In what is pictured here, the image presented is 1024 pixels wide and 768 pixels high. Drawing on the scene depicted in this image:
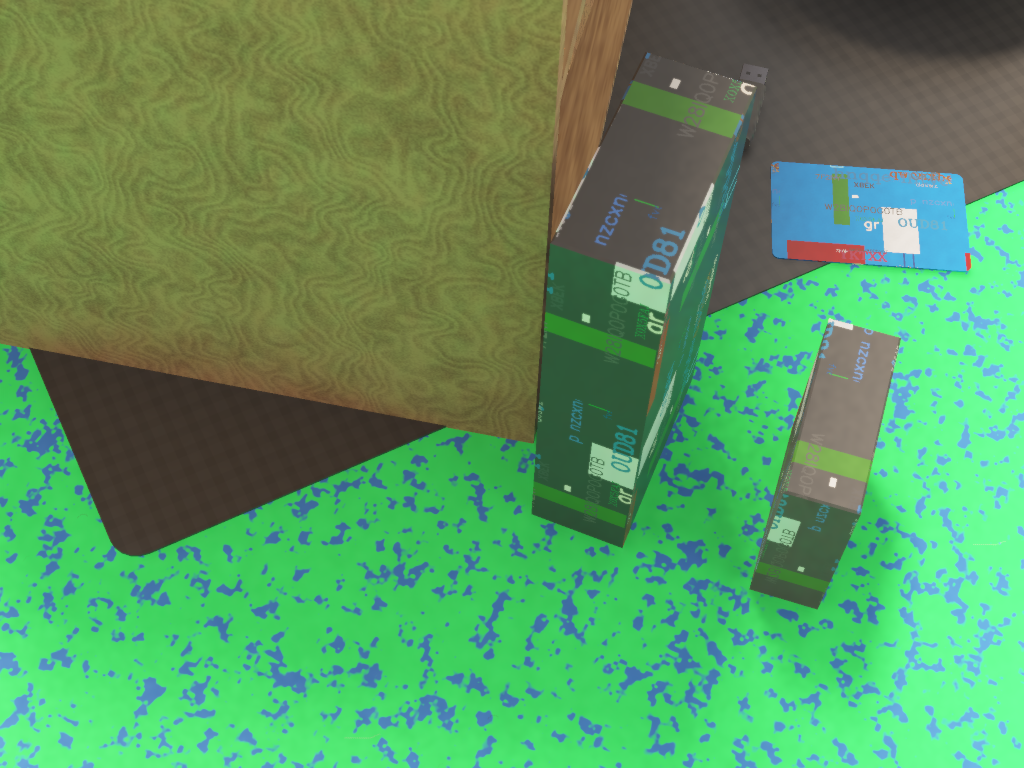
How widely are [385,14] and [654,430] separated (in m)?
0.192

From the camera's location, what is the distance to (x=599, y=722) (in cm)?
57.3

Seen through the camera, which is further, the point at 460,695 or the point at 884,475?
the point at 884,475

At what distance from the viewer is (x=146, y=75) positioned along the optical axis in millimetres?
491

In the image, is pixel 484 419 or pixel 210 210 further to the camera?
pixel 484 419

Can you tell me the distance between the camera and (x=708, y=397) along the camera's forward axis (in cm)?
64.8

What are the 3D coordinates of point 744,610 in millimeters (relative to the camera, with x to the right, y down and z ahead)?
(88, 86, 598)

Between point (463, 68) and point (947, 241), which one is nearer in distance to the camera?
point (463, 68)

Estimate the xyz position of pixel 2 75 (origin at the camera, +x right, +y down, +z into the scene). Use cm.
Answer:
(-16.3, -9.9, 50.5)

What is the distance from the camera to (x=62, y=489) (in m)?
0.619

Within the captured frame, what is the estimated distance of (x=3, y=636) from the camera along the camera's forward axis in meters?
0.586

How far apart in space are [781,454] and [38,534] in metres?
0.293

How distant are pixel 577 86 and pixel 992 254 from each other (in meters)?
0.199

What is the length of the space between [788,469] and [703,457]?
8.5cm

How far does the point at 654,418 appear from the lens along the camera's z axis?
553 mm

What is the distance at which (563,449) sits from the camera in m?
0.564

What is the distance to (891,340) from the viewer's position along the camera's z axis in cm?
56.8
